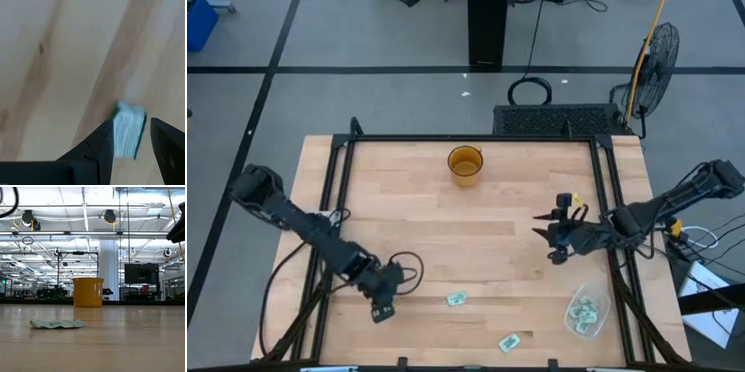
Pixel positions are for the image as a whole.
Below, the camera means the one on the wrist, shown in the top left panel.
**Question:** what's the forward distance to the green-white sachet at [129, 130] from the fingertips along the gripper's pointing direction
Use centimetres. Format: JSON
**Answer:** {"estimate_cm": 4.6}

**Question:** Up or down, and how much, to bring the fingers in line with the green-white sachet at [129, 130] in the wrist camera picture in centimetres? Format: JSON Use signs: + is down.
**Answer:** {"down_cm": 3.5}

